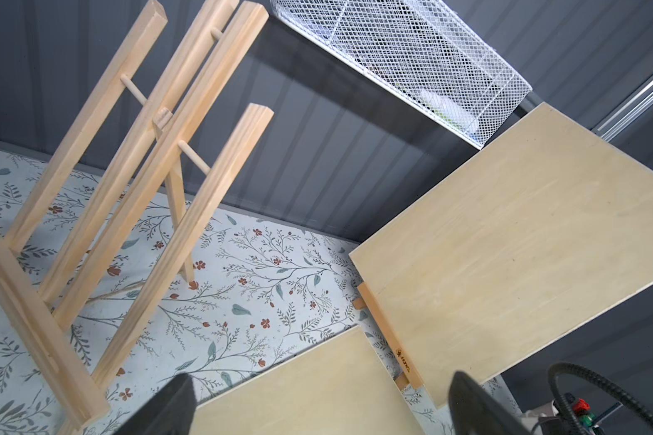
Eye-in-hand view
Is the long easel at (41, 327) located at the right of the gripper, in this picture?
no

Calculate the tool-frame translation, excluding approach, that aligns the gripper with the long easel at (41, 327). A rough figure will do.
10 in left; 4 in down

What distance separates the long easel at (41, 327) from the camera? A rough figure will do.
10 in

